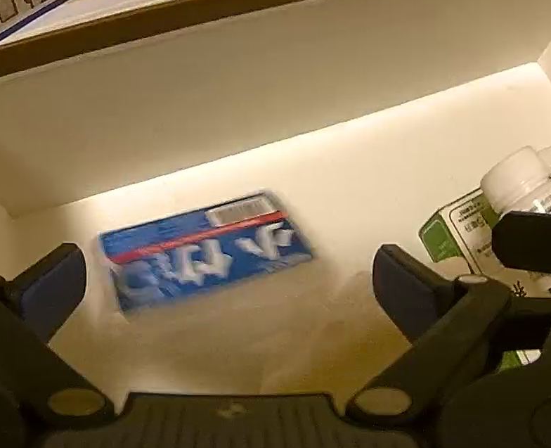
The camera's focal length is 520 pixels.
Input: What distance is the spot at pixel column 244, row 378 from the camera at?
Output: Close to 9.0 inches.
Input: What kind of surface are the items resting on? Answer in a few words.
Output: A smooth, pale, shelf-like surface
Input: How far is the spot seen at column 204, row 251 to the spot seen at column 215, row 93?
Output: Straight line: 2.5 inches.
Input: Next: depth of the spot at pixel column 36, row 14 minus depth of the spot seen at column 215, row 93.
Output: That's about 3.2 inches.
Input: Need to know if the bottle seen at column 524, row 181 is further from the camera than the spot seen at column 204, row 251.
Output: no
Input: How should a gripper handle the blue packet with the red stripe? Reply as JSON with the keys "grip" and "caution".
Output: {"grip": "close gently on two opposite edges", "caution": "avoid squeezing hard, as the packet could be crushed"}
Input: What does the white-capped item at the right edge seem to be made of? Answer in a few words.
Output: Most likely plastic
